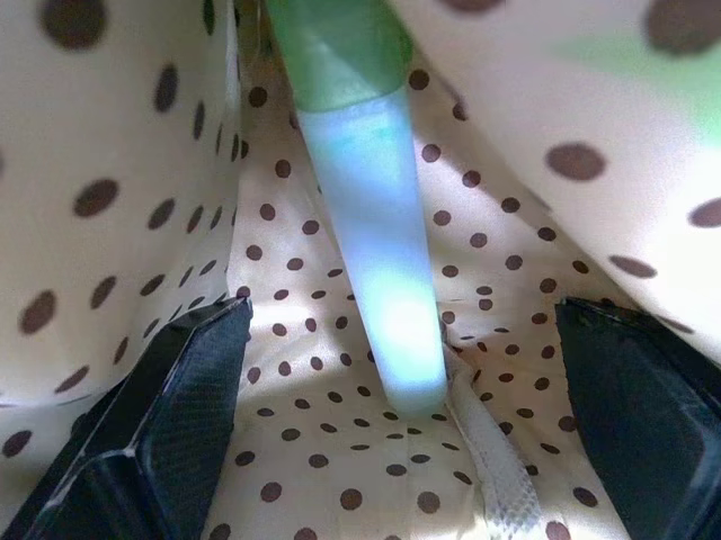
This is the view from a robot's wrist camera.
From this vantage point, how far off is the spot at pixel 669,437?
6.3 cm
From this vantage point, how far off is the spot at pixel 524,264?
9.5 cm
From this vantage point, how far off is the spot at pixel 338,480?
8.9 cm
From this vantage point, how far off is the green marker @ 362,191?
7.1 cm
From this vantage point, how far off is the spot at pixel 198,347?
7.3 cm
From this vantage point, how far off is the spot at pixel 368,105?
6.1 cm
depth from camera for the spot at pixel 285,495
8.2 cm
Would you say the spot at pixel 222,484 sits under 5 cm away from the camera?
Nope
